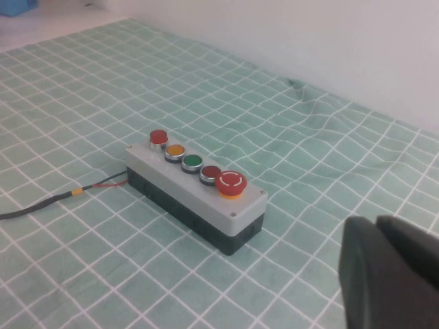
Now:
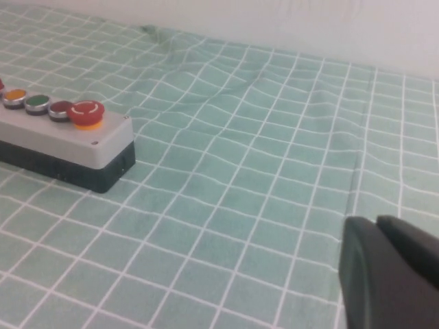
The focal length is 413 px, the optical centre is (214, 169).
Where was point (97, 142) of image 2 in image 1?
[234, 214]
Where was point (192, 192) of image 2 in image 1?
[309, 278]
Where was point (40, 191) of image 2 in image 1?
[178, 239]
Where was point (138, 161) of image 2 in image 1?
[263, 229]
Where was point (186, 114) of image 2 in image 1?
[316, 188]
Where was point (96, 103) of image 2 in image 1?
[241, 176]
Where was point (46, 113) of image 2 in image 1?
[197, 173]
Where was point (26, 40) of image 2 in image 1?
[186, 77]
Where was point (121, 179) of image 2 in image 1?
[246, 244]
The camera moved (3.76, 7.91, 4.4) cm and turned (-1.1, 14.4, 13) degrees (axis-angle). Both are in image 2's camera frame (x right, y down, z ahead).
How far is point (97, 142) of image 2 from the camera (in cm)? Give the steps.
Match in image 1: (234, 214)
Lens distortion: small
Corrected for the turn = (234, 214) rotated by (1.1, -14.4, -13) degrees = (139, 213)
Disparity in y = 213 − 142 = 71 px
Pixels from centre = 213 − 169 = 44 px
Depth = (focal length × move down − pixels from centre × move ahead) ÷ disparity = (413 × 7.91 − 44 × 4.4) ÷ 71 = (3266.83 − 193.6) ÷ 71 = 3073.23 ÷ 71 = 43.3 cm
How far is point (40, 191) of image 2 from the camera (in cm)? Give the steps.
Match in image 1: (178, 239)
Lens distortion: small
Corrected for the turn = (178, 239) rotated by (1.1, -14.4, -13) degrees = (87, 253)
Disparity in y = 253 − 191 = 62 px
Pixels from centre = 253 − 169 = 84 px
Depth = (focal length × move down − pixels from centre × move ahead) ÷ disparity = (413 × 7.91 − 84 × 4.4) ÷ 62 = (3266.83 − 369.6) ÷ 62 = 2897.23 ÷ 62 = 46.7 cm
